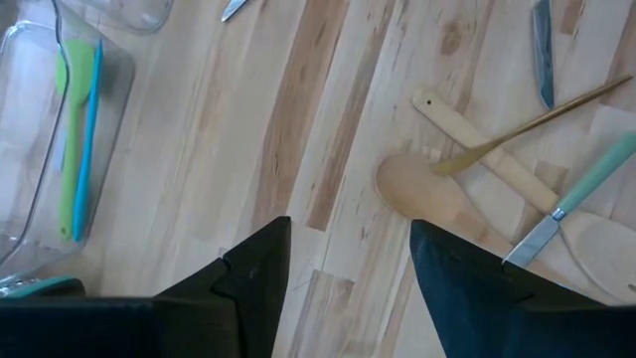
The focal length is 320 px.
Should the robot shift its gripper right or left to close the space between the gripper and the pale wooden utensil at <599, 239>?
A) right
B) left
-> A) right
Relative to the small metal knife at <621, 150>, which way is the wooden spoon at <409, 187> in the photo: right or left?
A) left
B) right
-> A) left
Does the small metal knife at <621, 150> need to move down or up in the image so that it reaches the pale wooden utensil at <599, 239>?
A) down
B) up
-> A) down
